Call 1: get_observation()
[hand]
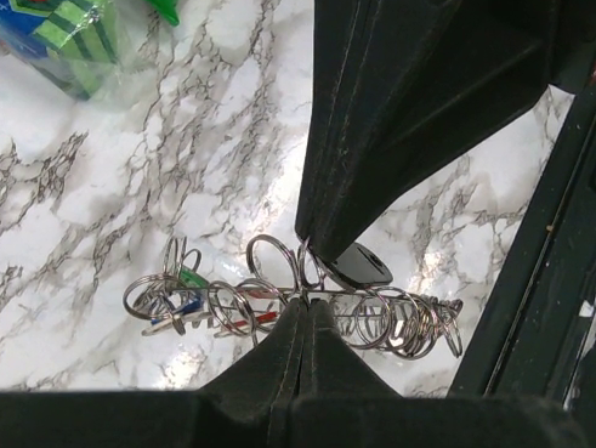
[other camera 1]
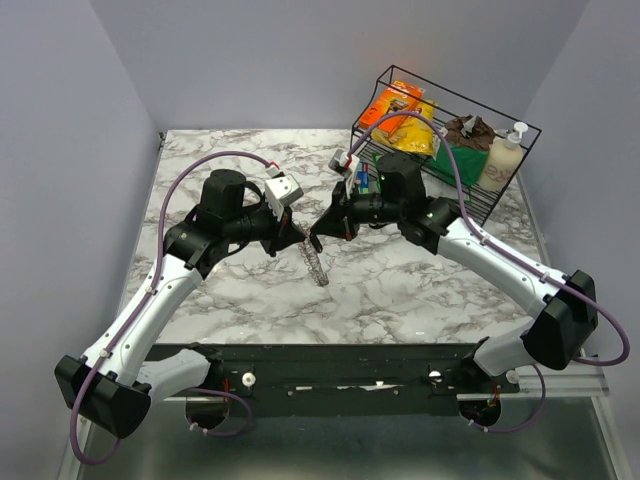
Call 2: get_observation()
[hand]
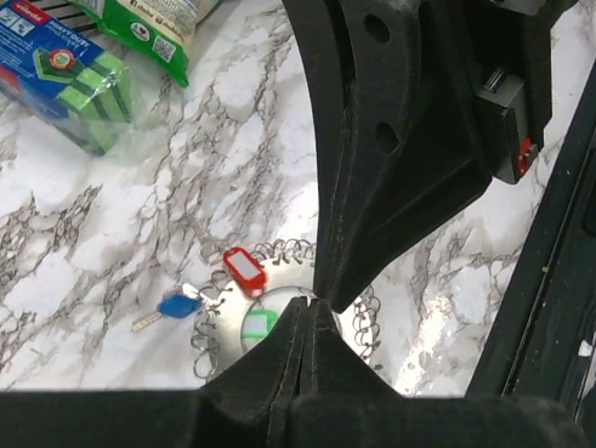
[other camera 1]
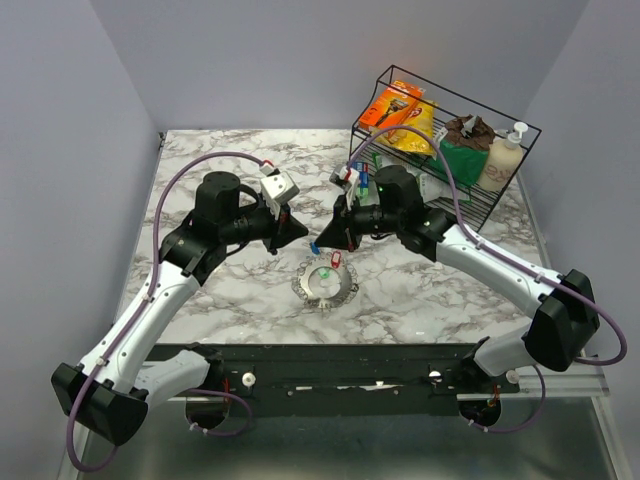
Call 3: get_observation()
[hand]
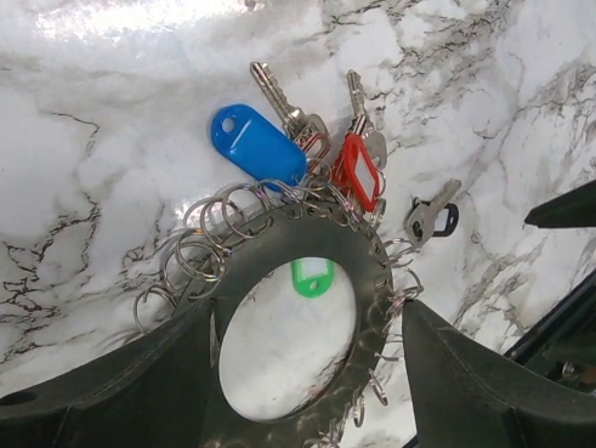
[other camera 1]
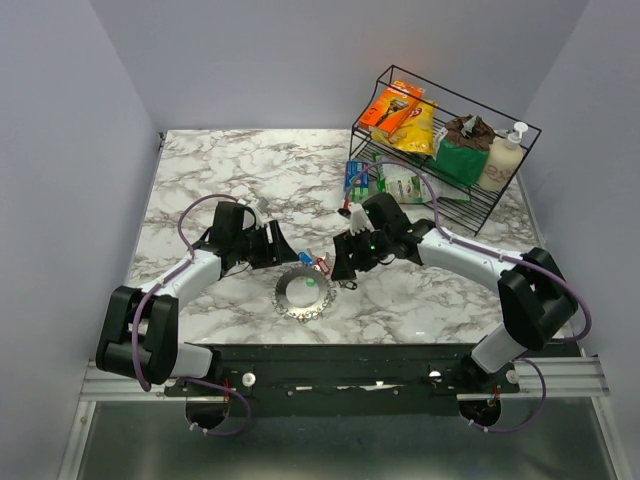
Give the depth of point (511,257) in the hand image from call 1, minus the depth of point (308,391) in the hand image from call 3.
179 millimeters

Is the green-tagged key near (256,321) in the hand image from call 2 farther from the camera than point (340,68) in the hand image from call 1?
yes

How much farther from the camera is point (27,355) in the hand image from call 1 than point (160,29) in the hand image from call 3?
192 millimeters

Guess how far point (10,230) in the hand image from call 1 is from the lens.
roughly 390 millimeters

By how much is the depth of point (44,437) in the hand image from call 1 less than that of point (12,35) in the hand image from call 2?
377 millimeters

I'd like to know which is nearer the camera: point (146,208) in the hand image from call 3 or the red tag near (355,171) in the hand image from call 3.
point (146,208) in the hand image from call 3

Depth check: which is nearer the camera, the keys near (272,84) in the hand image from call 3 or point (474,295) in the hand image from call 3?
the keys near (272,84) in the hand image from call 3

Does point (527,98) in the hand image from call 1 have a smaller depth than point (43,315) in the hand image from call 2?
yes

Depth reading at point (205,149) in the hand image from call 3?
roughly 191 millimeters

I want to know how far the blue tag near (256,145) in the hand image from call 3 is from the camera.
roughly 199 millimeters

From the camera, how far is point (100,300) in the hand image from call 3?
roughly 176 millimeters

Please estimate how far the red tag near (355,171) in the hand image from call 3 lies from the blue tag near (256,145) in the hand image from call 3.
roughly 49 millimeters

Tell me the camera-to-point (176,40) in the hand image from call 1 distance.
roughly 455 millimeters

